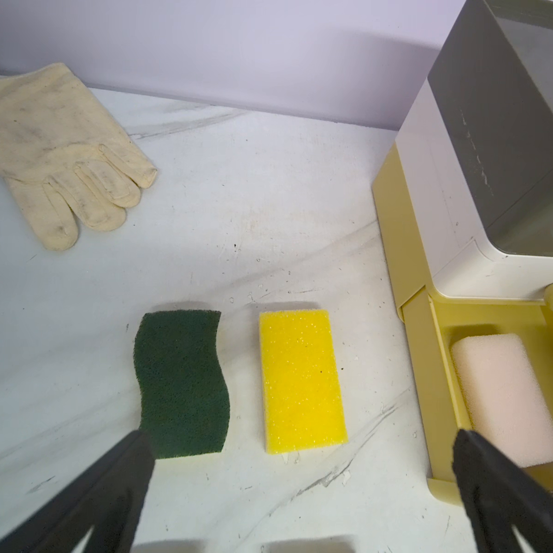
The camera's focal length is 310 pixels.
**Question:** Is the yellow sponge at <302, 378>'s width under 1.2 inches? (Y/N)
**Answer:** N

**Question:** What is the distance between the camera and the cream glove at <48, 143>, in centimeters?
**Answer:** 34.8 centimeters

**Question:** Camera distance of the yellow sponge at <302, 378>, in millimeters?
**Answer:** 281 millimeters

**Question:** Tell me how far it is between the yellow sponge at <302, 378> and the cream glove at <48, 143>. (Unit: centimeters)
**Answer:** 36.9 centimeters

